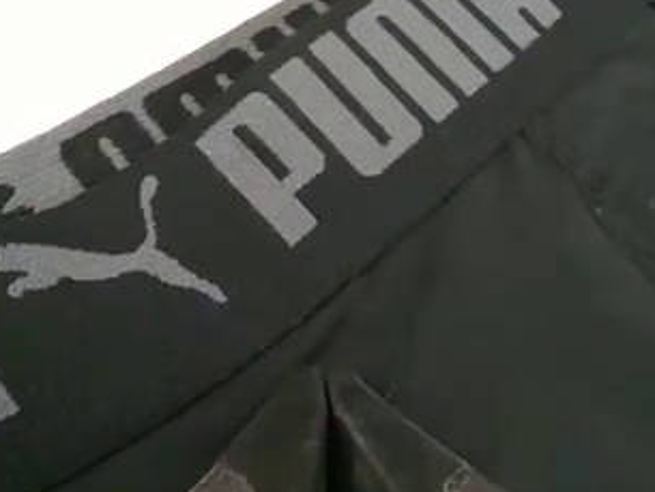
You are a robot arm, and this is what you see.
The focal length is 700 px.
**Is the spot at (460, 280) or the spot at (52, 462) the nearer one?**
The spot at (52, 462)

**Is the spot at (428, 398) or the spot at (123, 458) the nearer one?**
The spot at (123, 458)

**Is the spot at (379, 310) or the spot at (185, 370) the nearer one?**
The spot at (185, 370)

